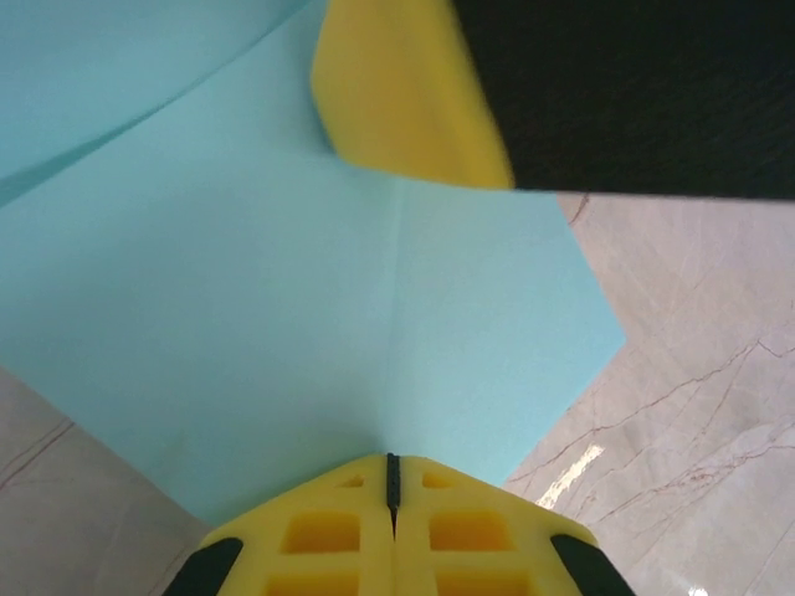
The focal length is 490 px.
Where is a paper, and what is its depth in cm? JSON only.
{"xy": [255, 311], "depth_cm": 8.3}
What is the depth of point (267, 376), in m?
0.084
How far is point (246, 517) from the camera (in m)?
0.067
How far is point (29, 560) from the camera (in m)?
0.069
